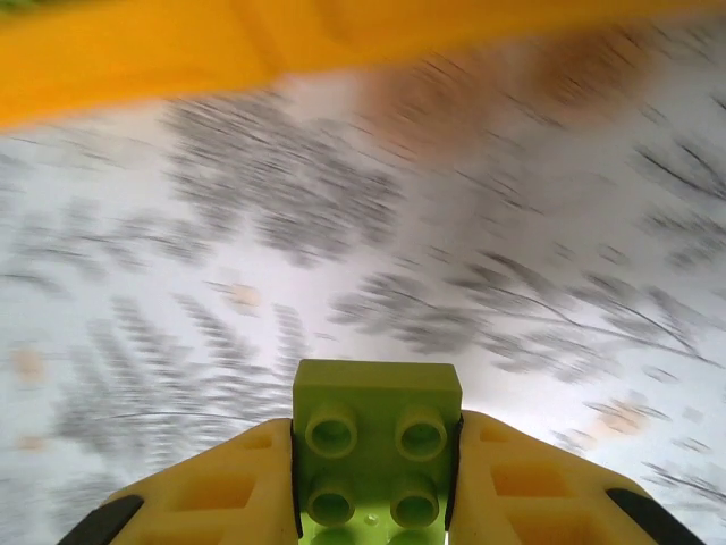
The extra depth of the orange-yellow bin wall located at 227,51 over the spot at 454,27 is 2.2 centimetres.
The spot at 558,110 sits 11.7 centimetres from the camera.
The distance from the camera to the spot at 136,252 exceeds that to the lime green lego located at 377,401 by 8.9 centimetres.
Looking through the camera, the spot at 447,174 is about 12.9 centimetres away.
